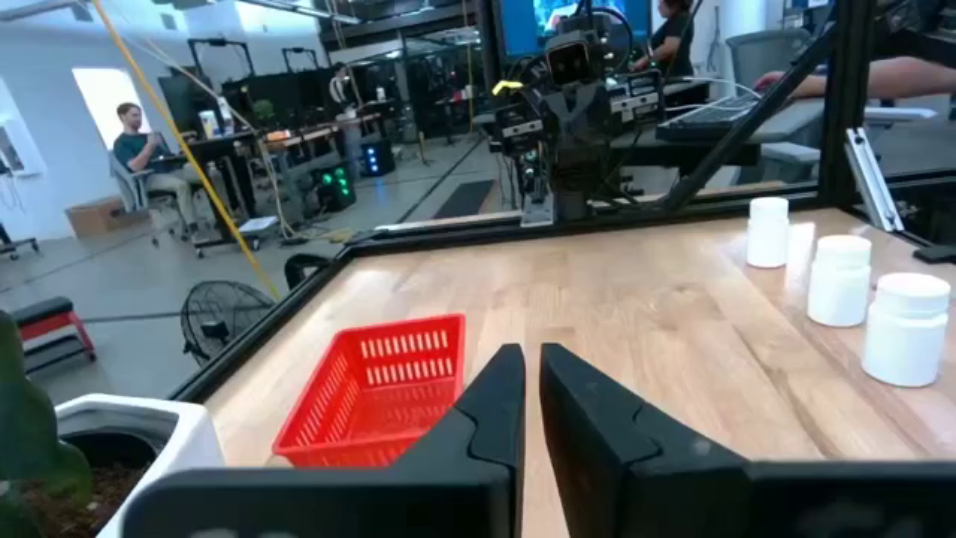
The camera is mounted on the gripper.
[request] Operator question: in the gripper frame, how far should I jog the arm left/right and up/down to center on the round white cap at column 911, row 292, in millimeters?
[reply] You'd move 265 mm right and 60 mm down.
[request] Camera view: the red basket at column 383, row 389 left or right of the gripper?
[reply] My answer: left.
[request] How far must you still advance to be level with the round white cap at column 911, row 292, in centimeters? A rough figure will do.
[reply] About 19 cm along the axis.
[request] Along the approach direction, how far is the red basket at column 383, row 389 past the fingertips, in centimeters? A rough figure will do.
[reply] Something like 26 cm.
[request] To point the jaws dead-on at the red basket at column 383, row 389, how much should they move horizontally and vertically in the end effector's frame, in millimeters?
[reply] Shift 95 mm left and 176 mm down.
